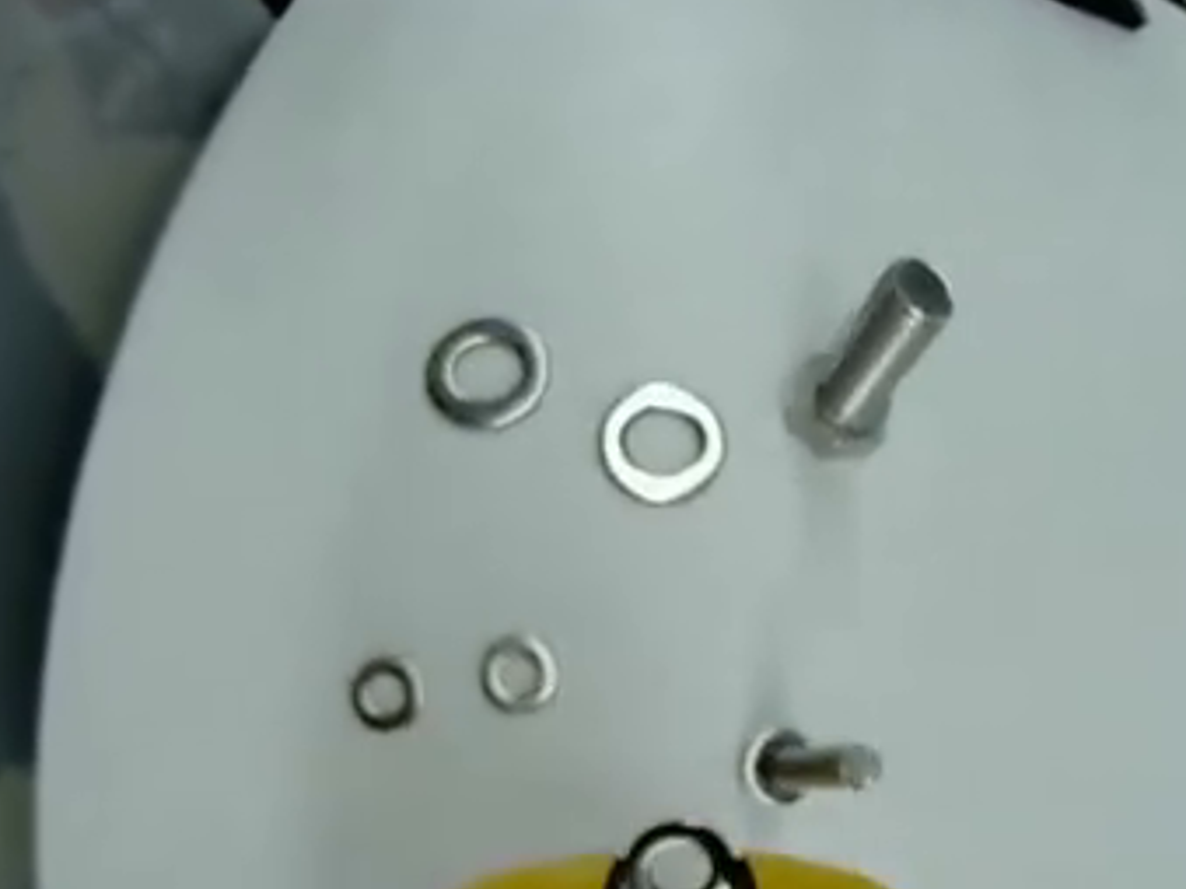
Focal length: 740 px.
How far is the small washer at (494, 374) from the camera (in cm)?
22.4
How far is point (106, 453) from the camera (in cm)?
19.2
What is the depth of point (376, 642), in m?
0.19
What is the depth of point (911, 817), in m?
0.19
